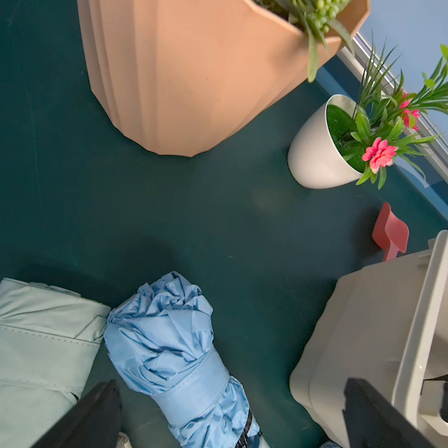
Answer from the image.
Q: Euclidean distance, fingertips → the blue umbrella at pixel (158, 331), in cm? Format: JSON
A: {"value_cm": 10.6}
